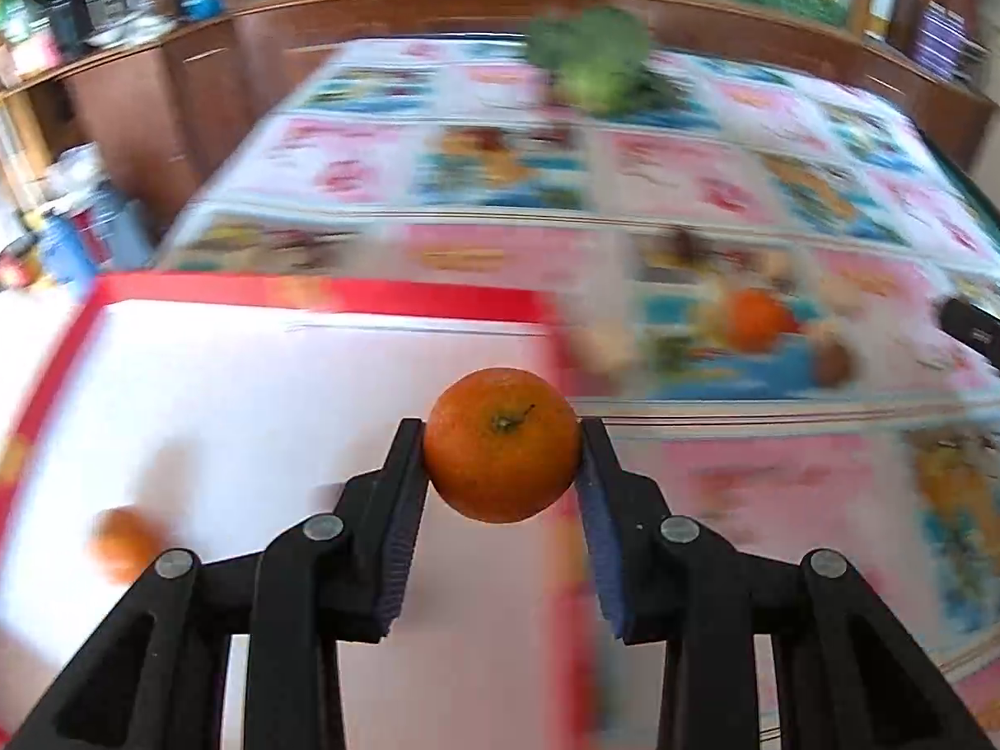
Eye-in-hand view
Should the camera swing right or left to carry the red-rimmed white tray @ x=221, y=405 away from the centre of the view? Answer in JSON.
Answer:
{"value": "right"}
Would tapping the red-rimmed white tray @ x=221, y=405 from the left move it closer to the middle of the image? Answer in JSON.
Answer:
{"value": "yes"}
